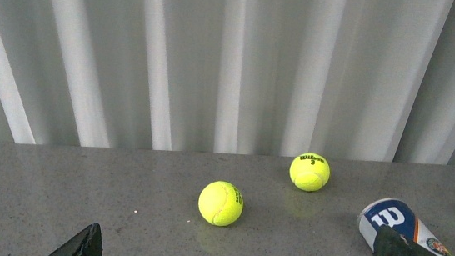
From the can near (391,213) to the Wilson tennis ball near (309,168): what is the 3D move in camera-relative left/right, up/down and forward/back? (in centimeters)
left 5.7 / up 5.8 / forward 15.3
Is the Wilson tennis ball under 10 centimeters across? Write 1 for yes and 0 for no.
1
